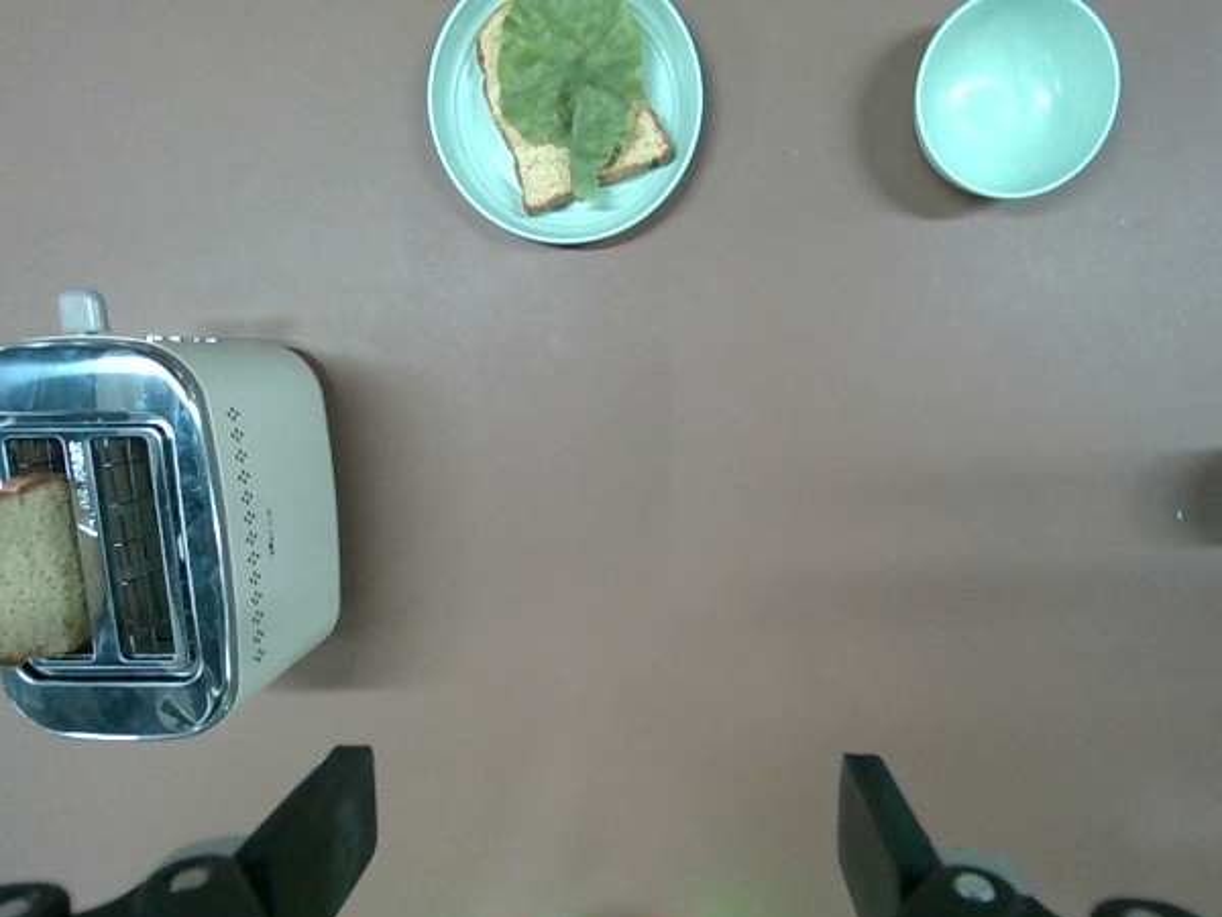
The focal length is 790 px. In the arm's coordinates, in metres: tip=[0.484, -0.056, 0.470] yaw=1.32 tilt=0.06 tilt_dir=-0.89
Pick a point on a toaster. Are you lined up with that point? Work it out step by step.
Toaster: at (188, 443)
Where the gripper would land: (666, 495)
Error right in the image ~ -0.274 m
Error up in the image ~ 0.060 m
Image right, in the arm's axes = (cos(yaw), sin(yaw)) = (cos(1.32), sin(1.32)) = (0.248, 0.969)
Image up, in the arm's axes = (-sin(yaw), cos(yaw)) = (-0.969, 0.248)
Move = error right * image right + error up * image up = -0.274 * (0.248, 0.969) + 0.060 * (-0.969, 0.248) = (-0.126, -0.251) m
Target = tip + move = (0.484, -0.056) + (-0.126, -0.251) = (0.358, -0.307) m
Length of the move = sqrt((-0.126)**2 + (-0.251)**2) = 0.281 m
Lined up (within 0.02 m)? 0.281 >= 0.02, so no
